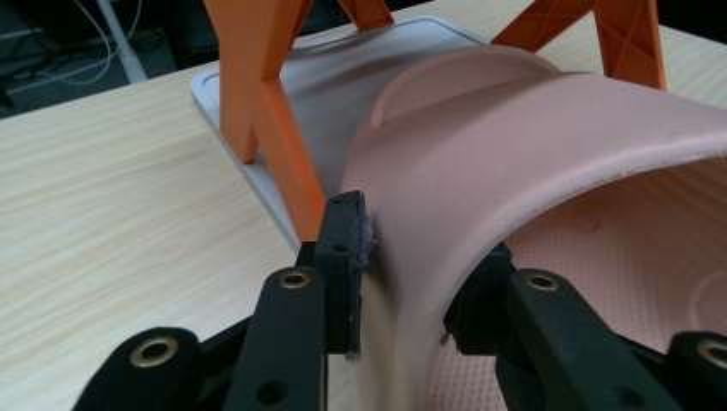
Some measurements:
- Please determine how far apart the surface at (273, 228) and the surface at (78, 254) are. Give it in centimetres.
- I get 9.4 centimetres.
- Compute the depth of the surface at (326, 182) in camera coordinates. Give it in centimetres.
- I'd estimate 20.1 centimetres.
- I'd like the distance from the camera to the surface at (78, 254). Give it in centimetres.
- 17.9 centimetres from the camera.
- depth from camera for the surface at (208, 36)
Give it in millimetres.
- About 841 millimetres from the camera.
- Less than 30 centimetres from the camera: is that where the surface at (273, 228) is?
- yes
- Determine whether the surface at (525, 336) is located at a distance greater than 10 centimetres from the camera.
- no
